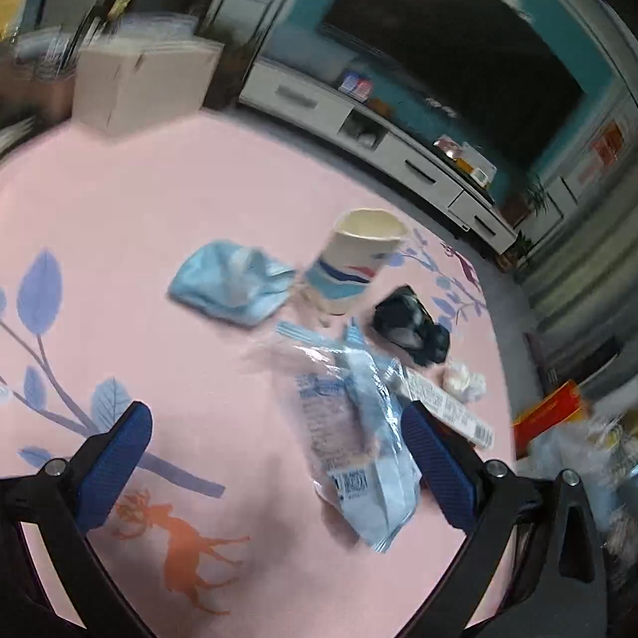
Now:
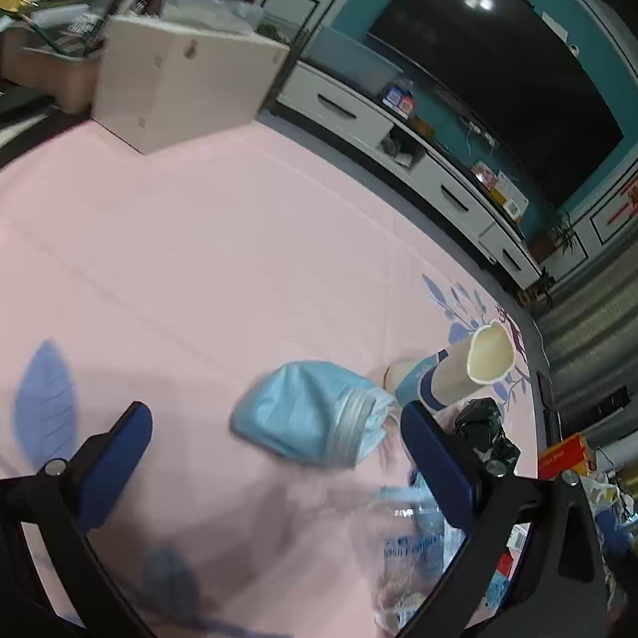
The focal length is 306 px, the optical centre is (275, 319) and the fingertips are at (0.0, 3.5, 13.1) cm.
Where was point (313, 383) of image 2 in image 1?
[220, 249]
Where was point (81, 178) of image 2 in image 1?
[68, 157]
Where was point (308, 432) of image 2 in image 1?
[215, 280]
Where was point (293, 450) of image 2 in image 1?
[211, 302]
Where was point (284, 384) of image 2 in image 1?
[202, 256]
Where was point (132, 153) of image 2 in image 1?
[106, 139]
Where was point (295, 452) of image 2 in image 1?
[212, 303]
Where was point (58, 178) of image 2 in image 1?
[51, 158]
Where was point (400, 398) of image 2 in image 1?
[310, 280]
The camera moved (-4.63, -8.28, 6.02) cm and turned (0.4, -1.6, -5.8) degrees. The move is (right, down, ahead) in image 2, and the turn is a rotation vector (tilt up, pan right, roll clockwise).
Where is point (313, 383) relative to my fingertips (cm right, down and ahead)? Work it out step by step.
Match in image 1: (220, 249)
Lens distortion: small
Without the rotation = (220, 249) rotated by (-0.4, 1.6, 5.8) degrees = (236, 247)
Parallax in y = 247 - 383 = -136 px
Pixels from centre = 247 - 319 = -72 px
Depth = (focal length × move down - pixels from centre × move ahead) / parallax = (306 × (-8.28) - (-72) × 6.02) / (-136) = (-2533.68 - (-433.44)) / (-136) = -2100.24 / (-136) = 15.4 cm
Right of the camera = (x - centre x) × depth / focal length = (313 - 275) × 15.4 / 306 = 1.9 cm
Down from the camera = (y - centre y) × depth / focal length = (383 - 319) × 15.4 / 306 = 3.2 cm
From the fingertips = (right, down, depth) - fingertips = (1.9, 3.2, 15.4) - (0.0, 3.5, 13.1) = (1.9, -0.3, 2.3) cm
Would the fingertips close on that exact spot? no
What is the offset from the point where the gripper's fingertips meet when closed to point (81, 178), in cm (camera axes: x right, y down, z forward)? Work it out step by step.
Match in image 1: (68, 157)
Lens distortion: too large to triangulate
Estimated depth ≈ 19.2 cm
Right of the camera ≈ -15.7 cm
Down from the camera ≈ -11.4 cm
From the fingertips = (right, down, depth) - fingertips = (-15.7, -11.4, 19.2) - (0.0, 3.5, 13.1) = (-15.7, -14.9, 6.1) cm
Would the fingertips close on that exact spot? no
